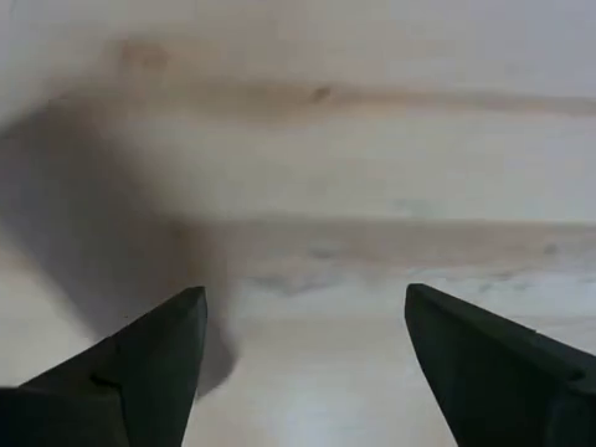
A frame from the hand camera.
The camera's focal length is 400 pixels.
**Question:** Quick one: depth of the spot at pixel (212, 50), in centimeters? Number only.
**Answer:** 12.1

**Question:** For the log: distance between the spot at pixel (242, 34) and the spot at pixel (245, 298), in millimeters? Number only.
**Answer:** 101

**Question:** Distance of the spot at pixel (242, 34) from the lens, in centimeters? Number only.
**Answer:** 12.0

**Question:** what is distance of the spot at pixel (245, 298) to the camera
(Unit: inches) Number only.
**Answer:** 6.6

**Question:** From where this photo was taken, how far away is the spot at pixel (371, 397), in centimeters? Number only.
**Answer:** 20.8

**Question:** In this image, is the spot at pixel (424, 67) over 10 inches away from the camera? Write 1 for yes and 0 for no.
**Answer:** 0

